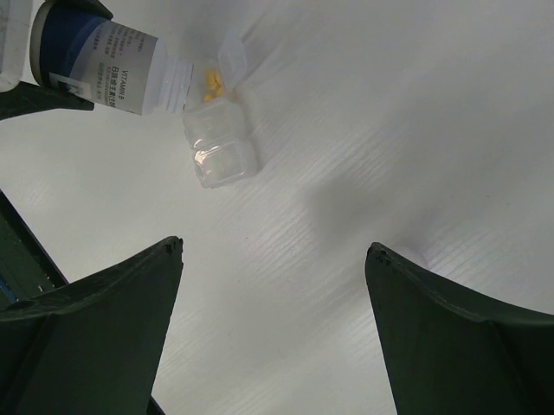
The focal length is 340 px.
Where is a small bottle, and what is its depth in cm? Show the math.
Position in the image: (89, 56)
Edge pixels: (96, 102), (122, 25)
Size in pixels = √((122 − 96)² + (102 − 25)²) = 81 px
Real size ≈ 4.8 cm
Depth = focal length × real size / size in pixels = 340 × 4.8 / 81 = 20.1 cm
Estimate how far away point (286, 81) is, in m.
0.242
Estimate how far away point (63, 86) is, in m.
0.194
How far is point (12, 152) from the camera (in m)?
0.344
